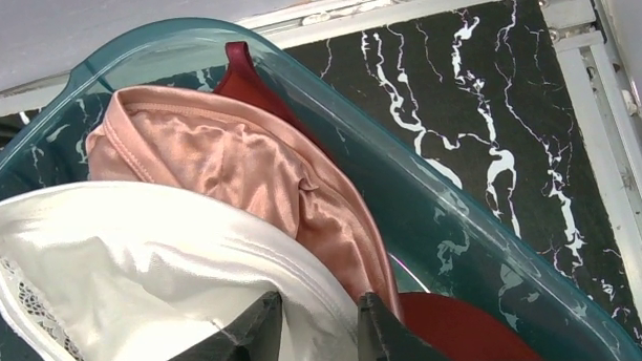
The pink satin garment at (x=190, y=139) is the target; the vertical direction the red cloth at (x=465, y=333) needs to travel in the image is up.
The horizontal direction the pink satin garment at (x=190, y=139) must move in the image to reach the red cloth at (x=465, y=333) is right.
